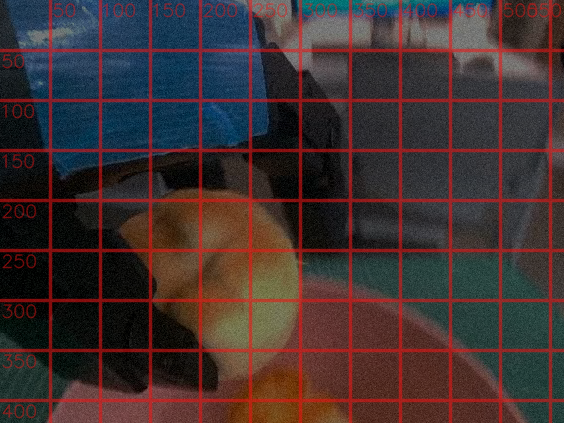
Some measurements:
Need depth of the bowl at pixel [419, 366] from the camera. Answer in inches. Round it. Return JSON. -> {"value_in": 9}
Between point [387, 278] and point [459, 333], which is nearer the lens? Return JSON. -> {"value": "point [459, 333]"}
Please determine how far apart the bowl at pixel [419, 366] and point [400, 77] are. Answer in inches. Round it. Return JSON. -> {"value_in": 34}
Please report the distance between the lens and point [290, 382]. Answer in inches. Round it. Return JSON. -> {"value_in": 9}
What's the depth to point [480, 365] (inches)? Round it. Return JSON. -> {"value_in": 12}
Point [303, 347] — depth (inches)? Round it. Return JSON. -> {"value_in": 10}
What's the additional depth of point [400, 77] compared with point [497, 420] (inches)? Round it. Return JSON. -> {"value_in": 30}
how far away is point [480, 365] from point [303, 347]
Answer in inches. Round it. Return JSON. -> {"value_in": 6}
